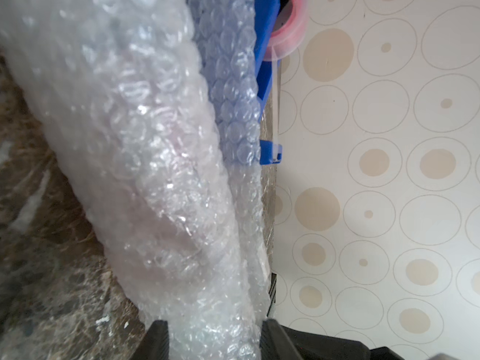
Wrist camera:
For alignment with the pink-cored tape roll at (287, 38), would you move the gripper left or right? Right.
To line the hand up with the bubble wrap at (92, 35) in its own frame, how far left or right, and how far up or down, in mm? Left: 33 millimetres / up: 94 millimetres.
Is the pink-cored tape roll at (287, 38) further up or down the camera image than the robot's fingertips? Up.
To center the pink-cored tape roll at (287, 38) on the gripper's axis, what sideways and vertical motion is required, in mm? Right: 46 millimetres / up: 99 millimetres.
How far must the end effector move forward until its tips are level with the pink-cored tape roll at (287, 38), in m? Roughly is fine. 0.11 metres.
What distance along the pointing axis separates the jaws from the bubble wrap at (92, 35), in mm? 15 millimetres.
